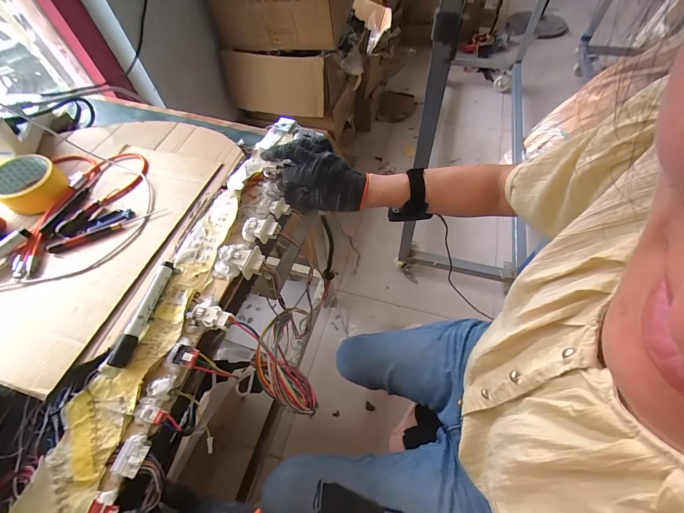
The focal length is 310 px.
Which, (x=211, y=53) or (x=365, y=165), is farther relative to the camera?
(x=365, y=165)

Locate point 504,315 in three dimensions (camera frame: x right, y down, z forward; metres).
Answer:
(0.198, 0.071, 0.377)

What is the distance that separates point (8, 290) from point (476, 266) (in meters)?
1.16

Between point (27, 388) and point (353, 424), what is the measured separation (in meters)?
0.88

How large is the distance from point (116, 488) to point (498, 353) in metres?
0.40

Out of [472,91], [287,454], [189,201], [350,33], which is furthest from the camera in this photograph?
[472,91]

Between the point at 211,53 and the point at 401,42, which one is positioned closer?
the point at 211,53

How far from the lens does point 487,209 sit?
1.522ft

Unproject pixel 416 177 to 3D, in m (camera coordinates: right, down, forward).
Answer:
(0.113, -0.119, 0.467)

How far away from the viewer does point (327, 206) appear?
47.3cm

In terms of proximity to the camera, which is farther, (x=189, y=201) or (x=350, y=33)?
(x=350, y=33)

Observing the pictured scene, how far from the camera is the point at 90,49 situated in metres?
0.87

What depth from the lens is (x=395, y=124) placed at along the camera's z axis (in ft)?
5.75

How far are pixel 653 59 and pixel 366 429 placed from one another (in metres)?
2.13

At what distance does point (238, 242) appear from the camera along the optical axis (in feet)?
1.44

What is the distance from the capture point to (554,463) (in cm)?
21.5

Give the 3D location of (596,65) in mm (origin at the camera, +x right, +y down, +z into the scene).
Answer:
(1688, -1270, 2058)

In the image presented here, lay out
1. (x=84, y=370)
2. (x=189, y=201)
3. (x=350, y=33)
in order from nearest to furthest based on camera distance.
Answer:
1. (x=84, y=370)
2. (x=189, y=201)
3. (x=350, y=33)

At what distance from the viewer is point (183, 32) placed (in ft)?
3.61

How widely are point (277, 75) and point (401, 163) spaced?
0.73 meters

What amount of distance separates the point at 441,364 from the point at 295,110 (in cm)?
125.9

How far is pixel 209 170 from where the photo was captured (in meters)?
0.52

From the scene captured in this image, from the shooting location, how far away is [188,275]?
413mm
